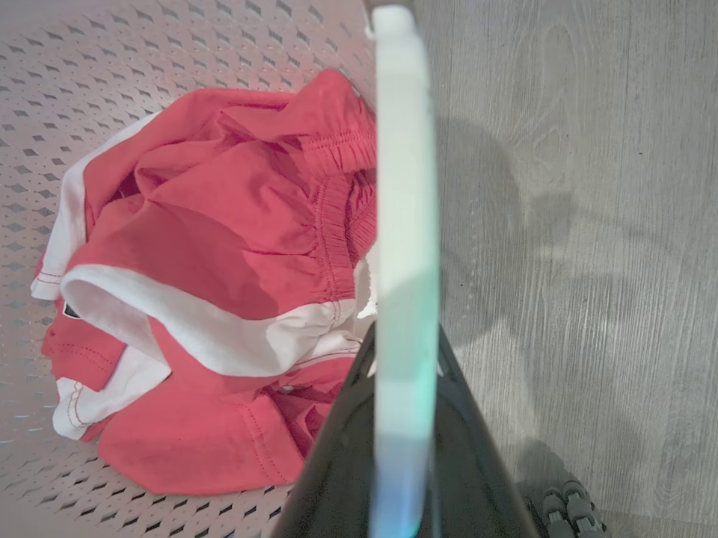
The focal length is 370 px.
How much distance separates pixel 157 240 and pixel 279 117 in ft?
0.24

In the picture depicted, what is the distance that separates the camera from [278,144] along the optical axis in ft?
0.59

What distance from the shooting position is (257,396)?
173 millimetres

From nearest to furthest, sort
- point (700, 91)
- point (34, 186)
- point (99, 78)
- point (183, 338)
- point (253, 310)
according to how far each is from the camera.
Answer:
1. point (183, 338)
2. point (253, 310)
3. point (99, 78)
4. point (34, 186)
5. point (700, 91)

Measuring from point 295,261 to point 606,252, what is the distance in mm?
329

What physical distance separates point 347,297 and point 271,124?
8.8 cm

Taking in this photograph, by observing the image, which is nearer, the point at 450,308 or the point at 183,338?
the point at 183,338

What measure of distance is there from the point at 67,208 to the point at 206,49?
116 mm

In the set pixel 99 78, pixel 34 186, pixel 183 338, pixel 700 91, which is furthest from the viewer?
pixel 700 91

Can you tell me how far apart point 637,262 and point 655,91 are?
0.576 ft

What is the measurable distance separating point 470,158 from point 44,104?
1.137 feet

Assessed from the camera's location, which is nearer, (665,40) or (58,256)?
(58,256)

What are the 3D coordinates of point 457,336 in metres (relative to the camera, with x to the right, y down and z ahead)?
(0.107, 0.074, 0.395)

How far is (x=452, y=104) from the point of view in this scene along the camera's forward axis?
40.1 cm

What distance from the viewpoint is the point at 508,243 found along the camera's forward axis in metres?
0.38

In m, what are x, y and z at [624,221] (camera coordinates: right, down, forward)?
(0.269, -0.049, 0.345)

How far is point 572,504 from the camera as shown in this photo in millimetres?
286

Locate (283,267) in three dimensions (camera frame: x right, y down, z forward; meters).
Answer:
(-0.036, -0.001, 0.181)

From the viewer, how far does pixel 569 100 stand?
0.36 m

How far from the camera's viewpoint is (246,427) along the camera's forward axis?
0.17 meters

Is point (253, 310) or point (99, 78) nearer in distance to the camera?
point (253, 310)

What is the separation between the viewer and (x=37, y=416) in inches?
8.87

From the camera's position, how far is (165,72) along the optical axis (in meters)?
0.20
